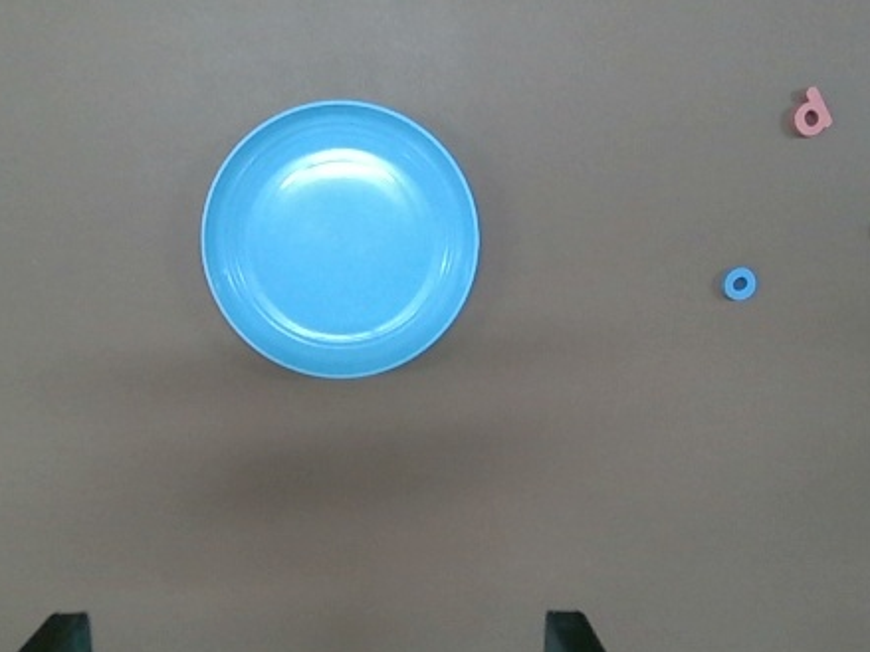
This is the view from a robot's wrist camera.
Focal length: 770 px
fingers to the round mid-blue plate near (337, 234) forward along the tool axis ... 410 millimetres
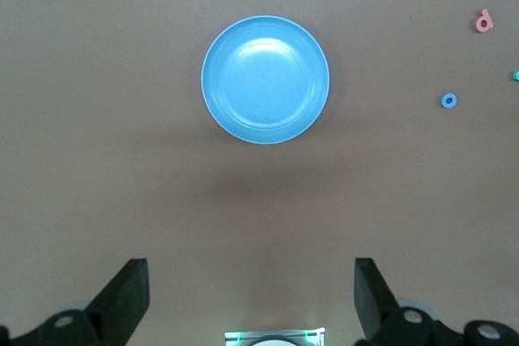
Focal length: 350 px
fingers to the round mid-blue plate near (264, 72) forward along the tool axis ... 401 millimetres
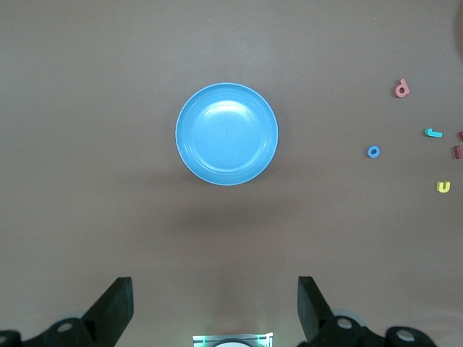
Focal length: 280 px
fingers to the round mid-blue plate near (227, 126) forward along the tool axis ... 401 millimetres
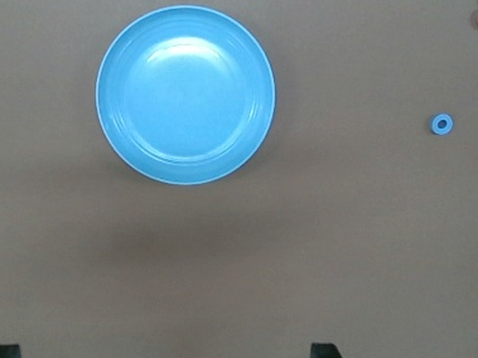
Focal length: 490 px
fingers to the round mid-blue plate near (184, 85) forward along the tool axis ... 401 millimetres
